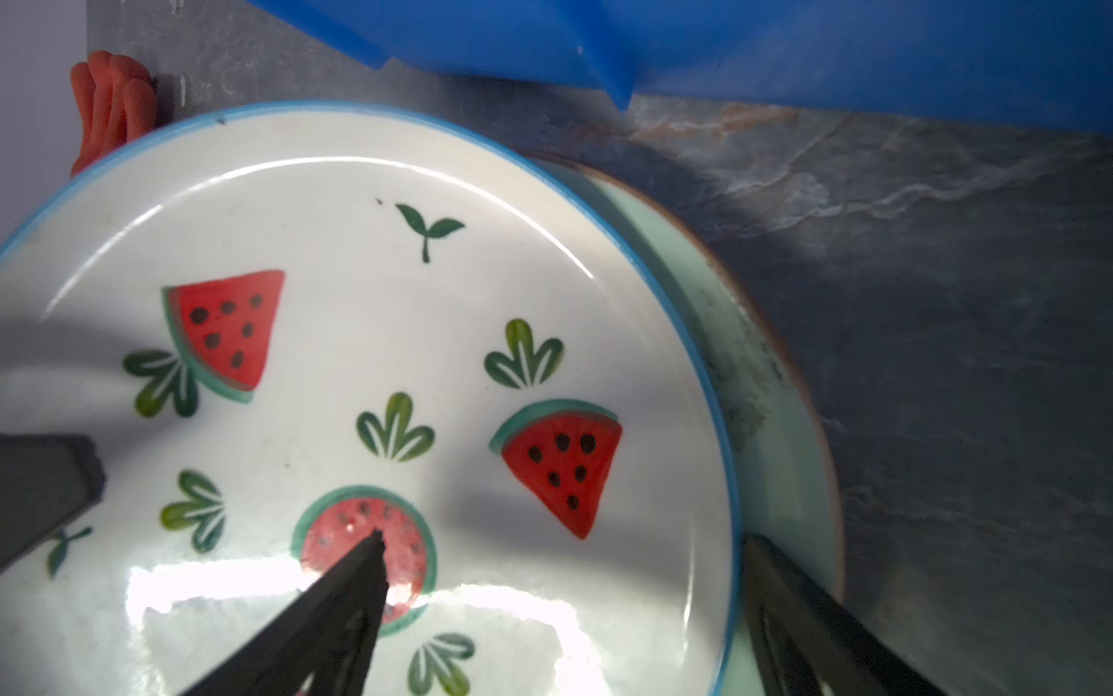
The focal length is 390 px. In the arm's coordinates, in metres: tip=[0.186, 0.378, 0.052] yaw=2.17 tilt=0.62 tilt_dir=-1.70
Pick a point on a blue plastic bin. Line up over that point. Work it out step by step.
Blue plastic bin: pixel (1006, 61)
Going straight down, the gripper lands at: (572, 541)
Offset right in the image ≈ 0.076 m
Offset up in the image ≈ 0.093 m
Image right, in the arm's axes = (cos(yaw), sin(yaw)) = (cos(2.17), sin(2.17)) = (-0.564, 0.826)
Image up, in the arm's axes = (-sin(yaw), cos(yaw)) = (-0.826, -0.564)
Move = offset right × image right + offset up × image up = 0.076 × (-0.564, 0.826) + 0.093 × (-0.826, -0.564) = (-0.120, 0.010) m
Goal = tip + move = (0.186, 0.378) + (-0.120, 0.010) = (0.066, 0.388) m
Distance to move = √((-0.120)² + 0.010²) = 0.120 m
Lined up to begin with (within 0.02 m)? 0.120 ≥ 0.02, so no
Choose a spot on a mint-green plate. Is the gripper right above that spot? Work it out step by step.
Mint-green plate: pixel (782, 455)
Going straight down, the gripper lands at: (572, 541)
Offset right in the image ≈ 0.046 m
Offset up in the image ≈ 0.025 m
Image right, in the arm's axes = (cos(yaw), sin(yaw)) = (cos(2.17), sin(2.17)) = (-0.564, 0.826)
Image up, in the arm's axes = (-sin(yaw), cos(yaw)) = (-0.826, -0.564)
Move = offset right × image right + offset up × image up = 0.046 × (-0.564, 0.826) + 0.025 × (-0.826, -0.564) = (-0.047, 0.024) m
Goal = tip + move = (0.186, 0.378) + (-0.047, 0.024) = (0.139, 0.402) m
Distance to move = √((-0.047)² + 0.024²) = 0.053 m
Lined up (within 0.02 m)? 0.053 ≥ 0.02, so no
